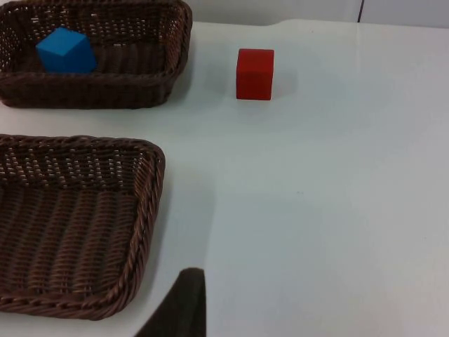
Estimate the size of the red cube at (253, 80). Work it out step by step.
Real size ≈ 6.7 cm
Opposite edges: (253, 100), (255, 49)
Size in pixels = √((255 − 253)² + (100 − 49)²) = 51 px
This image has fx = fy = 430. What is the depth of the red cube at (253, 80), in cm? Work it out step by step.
Distance = focal length × real size ÷ size in pixels = 430 × 6.7 ÷ 51 = 56.5 cm
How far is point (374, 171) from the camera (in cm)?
50.7
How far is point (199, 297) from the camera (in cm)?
9.7
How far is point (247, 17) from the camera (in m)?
0.742
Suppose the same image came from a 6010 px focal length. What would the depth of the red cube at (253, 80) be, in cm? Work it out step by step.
Distance = focal length × real size ÷ size in pixels = 6010 × 6.7 ÷ 51 = 789.5 cm
